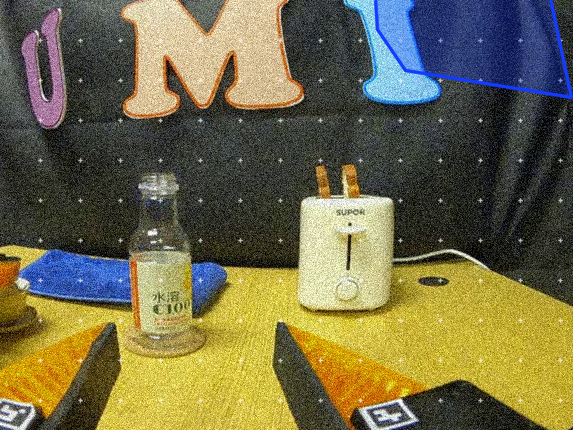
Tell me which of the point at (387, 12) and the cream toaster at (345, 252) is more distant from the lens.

point at (387, 12)

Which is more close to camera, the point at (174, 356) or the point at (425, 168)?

point at (174, 356)

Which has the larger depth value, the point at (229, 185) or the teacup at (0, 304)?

point at (229, 185)

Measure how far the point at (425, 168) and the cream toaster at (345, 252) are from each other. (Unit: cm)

32.3

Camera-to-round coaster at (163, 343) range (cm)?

28.6

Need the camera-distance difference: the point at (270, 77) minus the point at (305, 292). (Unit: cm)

13.8

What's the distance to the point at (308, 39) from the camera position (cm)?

54.3

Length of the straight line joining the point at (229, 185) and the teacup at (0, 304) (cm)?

47.2

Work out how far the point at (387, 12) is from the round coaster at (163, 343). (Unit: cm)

77.4

